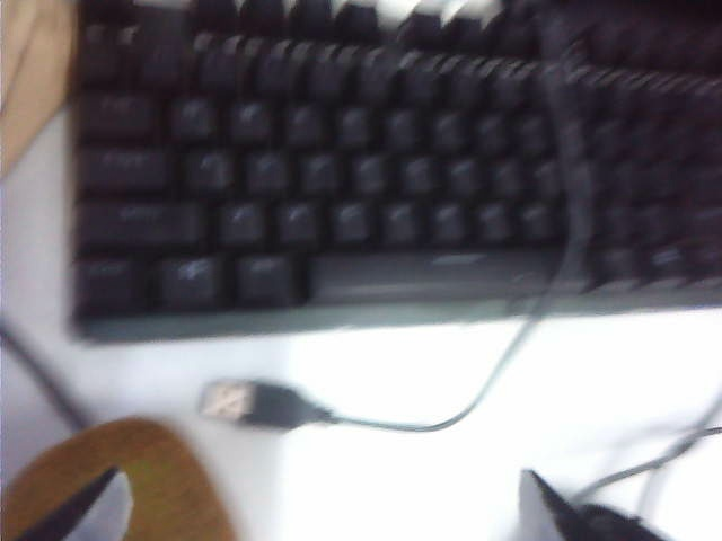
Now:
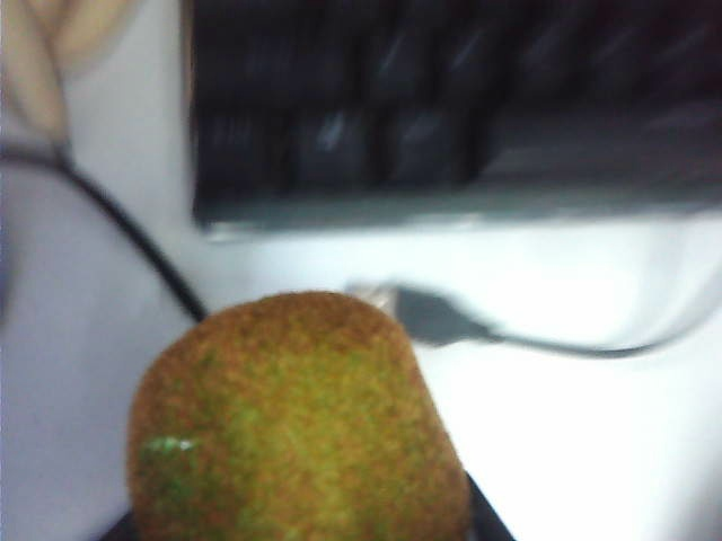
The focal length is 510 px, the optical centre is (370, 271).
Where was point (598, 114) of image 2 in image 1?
[396, 254]
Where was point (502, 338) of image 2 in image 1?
[340, 420]
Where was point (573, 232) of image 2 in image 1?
[396, 334]
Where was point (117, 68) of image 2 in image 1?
[12, 197]
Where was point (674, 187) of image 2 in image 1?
[456, 305]
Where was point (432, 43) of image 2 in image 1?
[274, 201]
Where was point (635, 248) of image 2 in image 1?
[443, 345]
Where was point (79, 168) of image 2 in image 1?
out of view
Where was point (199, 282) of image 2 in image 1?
[73, 383]
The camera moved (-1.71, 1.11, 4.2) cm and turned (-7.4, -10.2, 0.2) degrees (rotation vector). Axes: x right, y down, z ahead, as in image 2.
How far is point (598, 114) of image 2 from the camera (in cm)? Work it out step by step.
Same point in image 1: (396, 254)
Lens distortion: small
Without the rotation = (396, 254) rotated by (7.4, 10.2, -0.2) degrees = (490, 186)
Shift in x = 490 - 598 = -108 px
Pixels from centre = 490 - 370 = 120 px
Depth = (focal length × move right - pixels from centre × move ahead) / shift = (510 × (-1.71) - 120 × 4.2) / (-108) = (-872.1 - 504) / (-108) = -1376.1 / (-108) = 12.7 cm
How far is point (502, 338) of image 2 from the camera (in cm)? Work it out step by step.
Same point in image 1: (340, 420)
Lens distortion: small
Without the rotation = (340, 420) rotated by (7.4, 10.2, -0.2) degrees = (431, 351)
Shift in x = 431 - 502 = -71 px
Pixels from centre = 431 - 370 = 61 px
Depth = (focal length × move right - pixels from centre × move ahead) / shift = (510 × (-1.71) - 61 × 4.2) / (-71) = (-872.1 - 256.2) / (-71) = -1128.3 / (-71) = 15.9 cm
